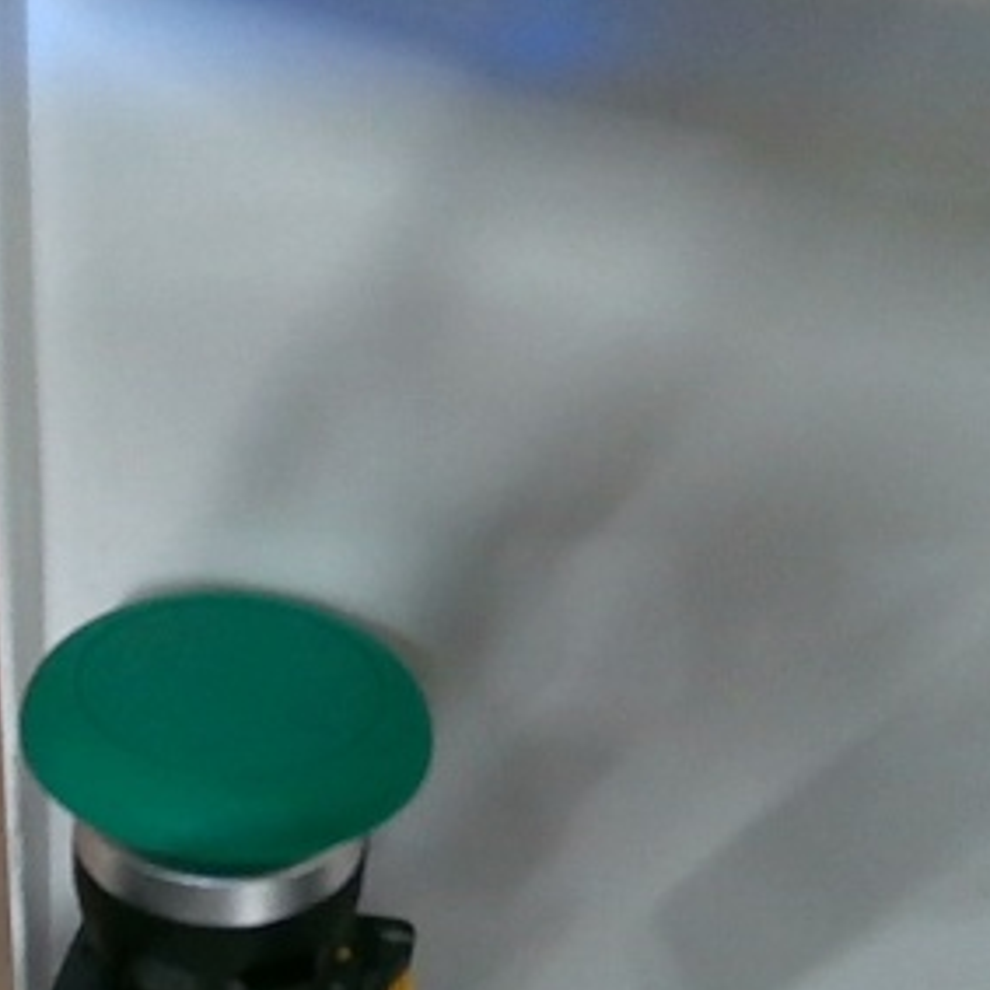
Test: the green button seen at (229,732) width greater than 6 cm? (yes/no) no
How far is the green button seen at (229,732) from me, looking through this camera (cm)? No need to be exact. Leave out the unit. 16
